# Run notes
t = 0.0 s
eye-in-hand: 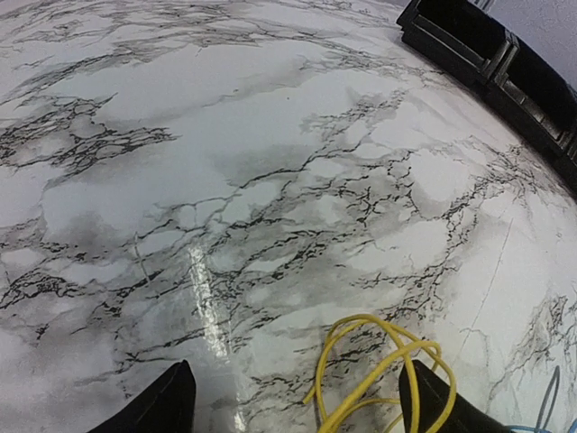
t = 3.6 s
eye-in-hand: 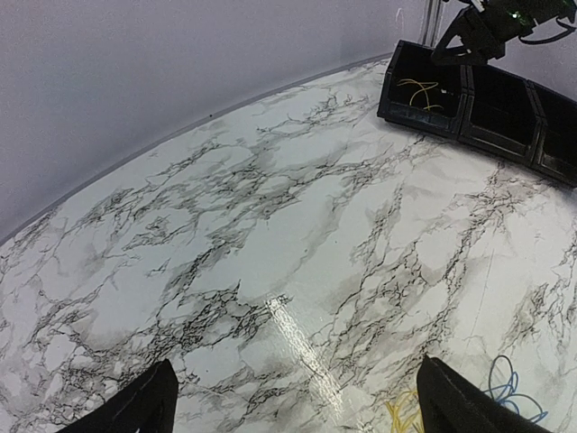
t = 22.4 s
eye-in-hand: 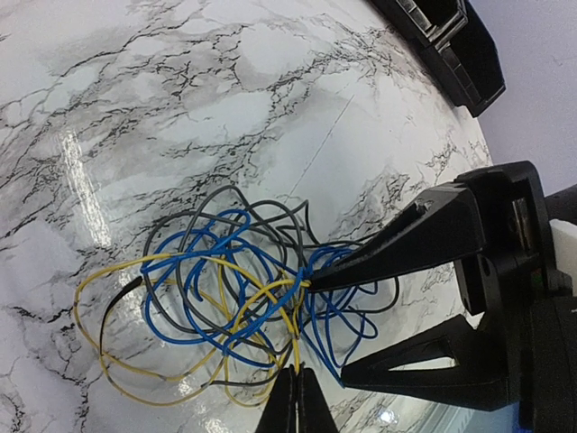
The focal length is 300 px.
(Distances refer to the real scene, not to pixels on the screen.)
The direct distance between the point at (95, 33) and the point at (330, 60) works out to 171 mm.
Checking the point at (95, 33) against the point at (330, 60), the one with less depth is the point at (95, 33).
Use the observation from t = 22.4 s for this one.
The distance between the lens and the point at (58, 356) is 94 mm.
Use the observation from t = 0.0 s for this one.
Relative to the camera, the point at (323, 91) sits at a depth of 201 mm.
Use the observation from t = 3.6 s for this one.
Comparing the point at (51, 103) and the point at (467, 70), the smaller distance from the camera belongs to the point at (51, 103).
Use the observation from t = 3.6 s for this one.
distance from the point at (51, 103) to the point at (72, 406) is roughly 391 mm
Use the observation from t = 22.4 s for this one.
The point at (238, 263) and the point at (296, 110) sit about 105 mm from each other.
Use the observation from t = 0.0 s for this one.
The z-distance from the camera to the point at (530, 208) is 213 mm.
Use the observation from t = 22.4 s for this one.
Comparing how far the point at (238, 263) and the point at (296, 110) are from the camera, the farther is the point at (296, 110).
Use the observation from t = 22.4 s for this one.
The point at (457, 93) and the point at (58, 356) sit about 453 mm from each other.
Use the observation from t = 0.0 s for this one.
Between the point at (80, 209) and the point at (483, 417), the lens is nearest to the point at (483, 417).
